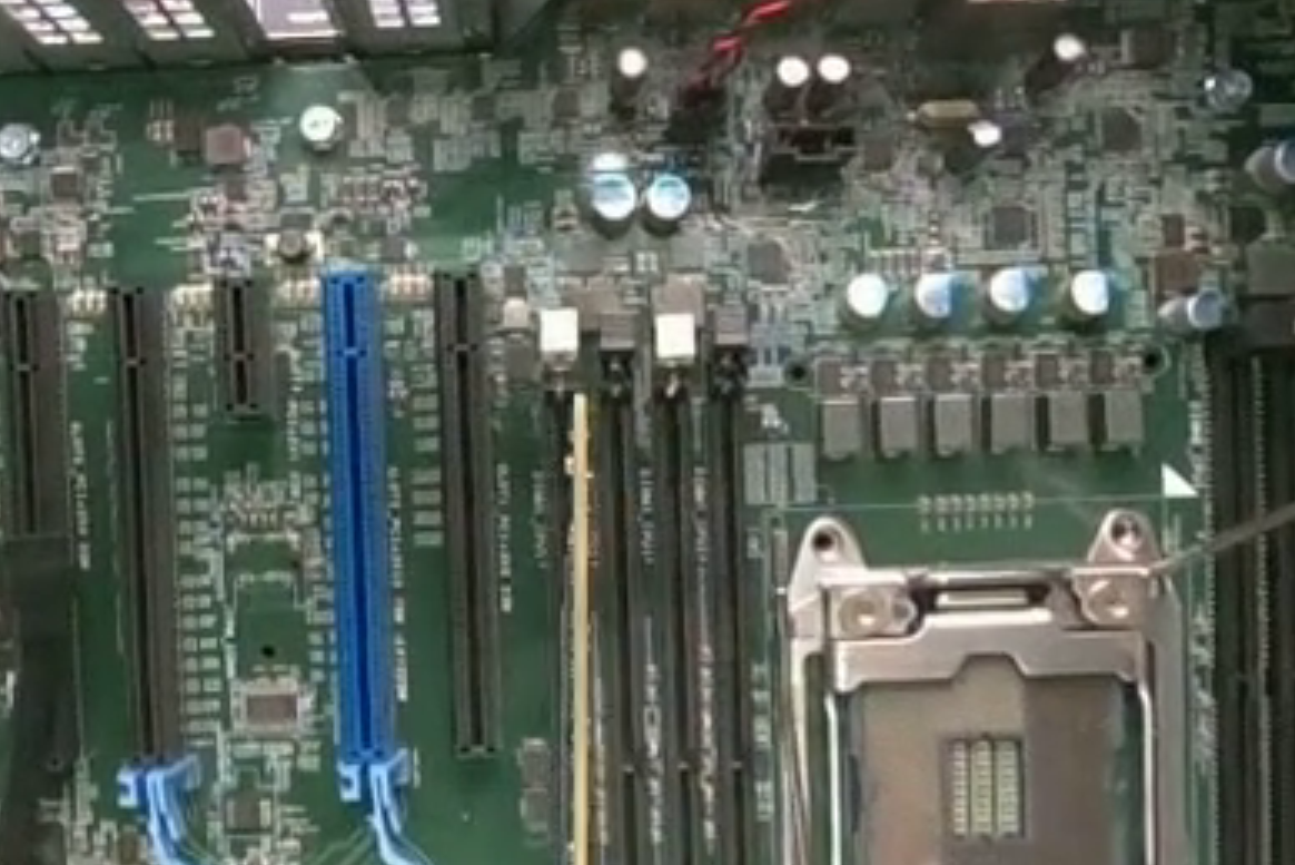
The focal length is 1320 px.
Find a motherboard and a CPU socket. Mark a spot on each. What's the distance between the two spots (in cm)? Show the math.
Motherboard: pixel (806, 395), depth ≈ 25.1 cm
CPU socket: pixel (982, 813), depth ≈ 25.0 cm
Difference across the image ≈ 8.6 cm
Depth difference = 25.1 - 25.0 = 0.1 cm
Distance = sqrt(difference across the image^2 + depth difference^2) = sqrt(8.6^2 + 0.1^2) = 8.6 cm
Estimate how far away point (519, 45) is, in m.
0.251
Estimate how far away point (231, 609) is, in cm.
25.6
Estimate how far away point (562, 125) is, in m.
0.251
